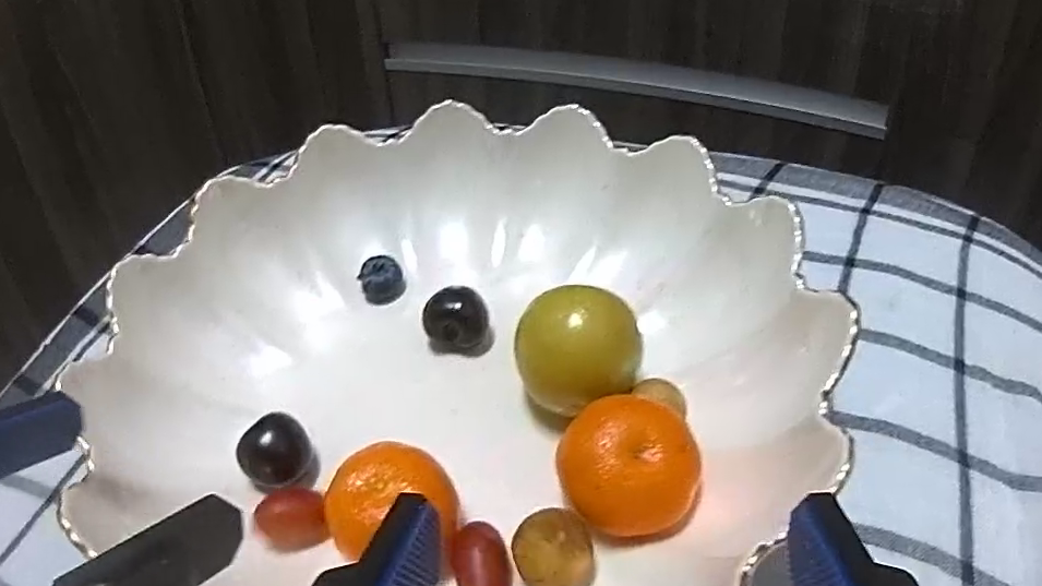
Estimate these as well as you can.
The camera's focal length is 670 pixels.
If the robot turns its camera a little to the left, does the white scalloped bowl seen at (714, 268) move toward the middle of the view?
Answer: No
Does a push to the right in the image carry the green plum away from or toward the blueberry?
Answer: Away from
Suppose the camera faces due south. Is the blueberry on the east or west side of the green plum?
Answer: East
